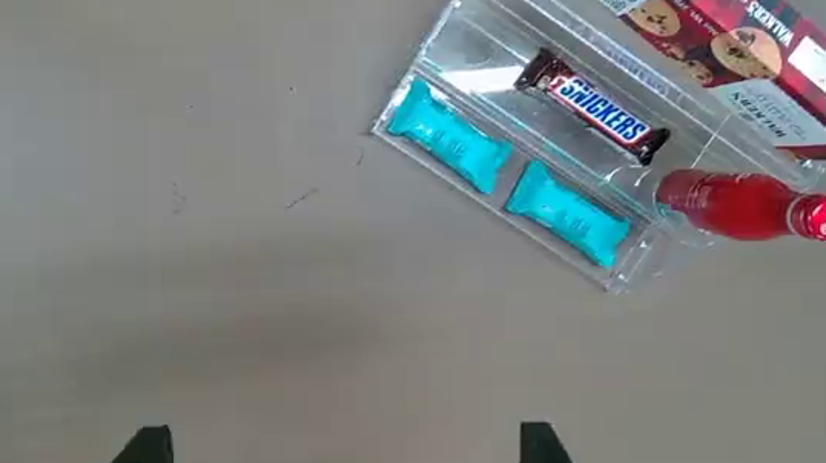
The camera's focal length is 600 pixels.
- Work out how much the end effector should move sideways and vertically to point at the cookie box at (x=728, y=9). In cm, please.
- About 22.7 centimetres right and 16.1 centimetres up.
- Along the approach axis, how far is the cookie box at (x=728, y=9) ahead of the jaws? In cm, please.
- Still 24.1 centimetres.
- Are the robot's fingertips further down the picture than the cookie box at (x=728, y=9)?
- Yes.
